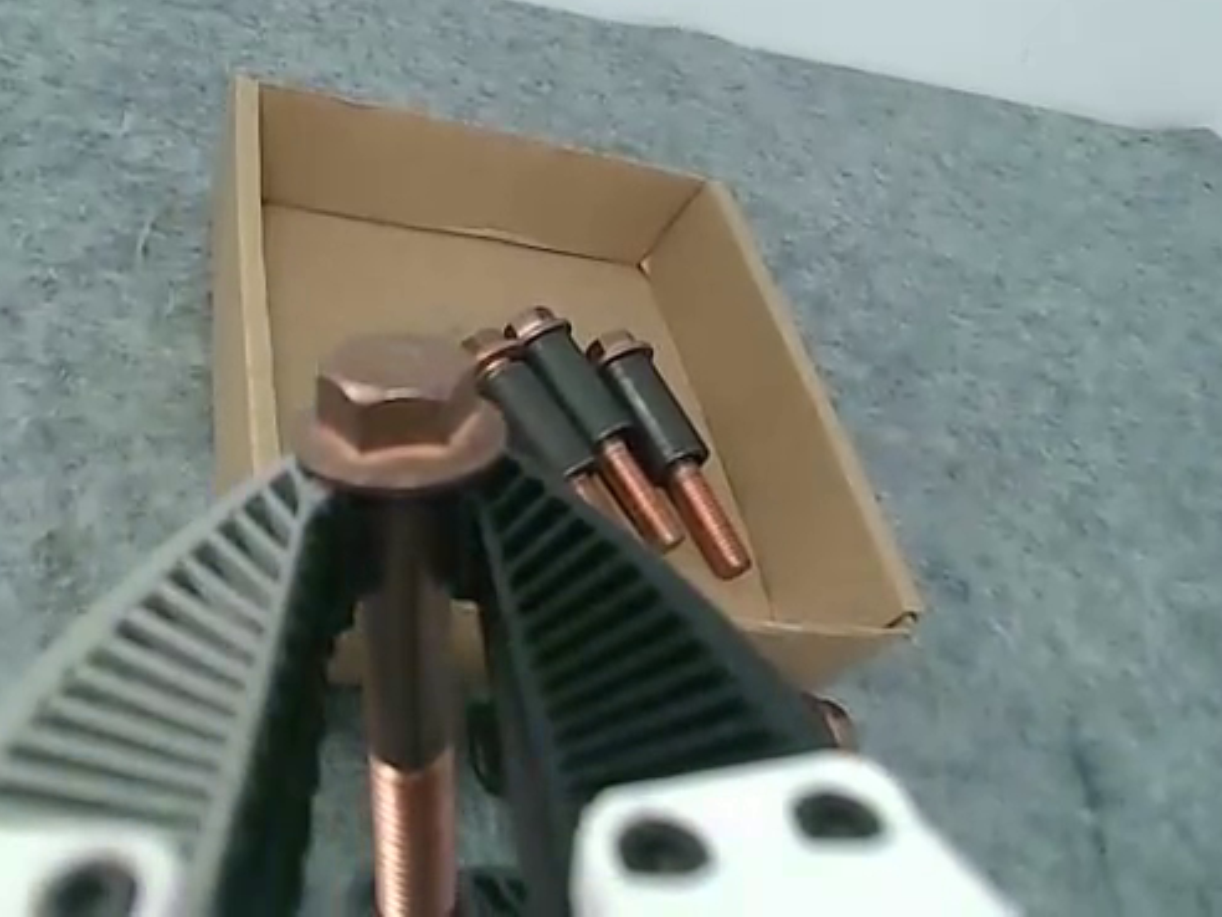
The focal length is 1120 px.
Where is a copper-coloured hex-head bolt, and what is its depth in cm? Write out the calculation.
Location: (666, 433)
Edges: (609, 333), (742, 572)
Apparent size = sqrt((742 - 609)^2 + (572 - 333)^2) = 274 px
Real size ≈ 7.4 cm
Depth = focal length * real size / apparent size = 1120 * 7.4 / 274 = 30.2 cm
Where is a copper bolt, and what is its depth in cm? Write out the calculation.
Location: (644, 508)
Edges: (602, 443), (672, 548)
Apparent size = sqrt((672 - 602)^2 + (548 - 443)^2) = 126 px
Real size ≈ 3.2 cm
Depth = focal length * real size / apparent size = 1120 * 3.2 / 126 = 28.4 cm
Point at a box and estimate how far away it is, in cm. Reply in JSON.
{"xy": [363, 219], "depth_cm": 34.6}
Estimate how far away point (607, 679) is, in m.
0.091
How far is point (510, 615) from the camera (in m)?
0.098
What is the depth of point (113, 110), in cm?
34.4
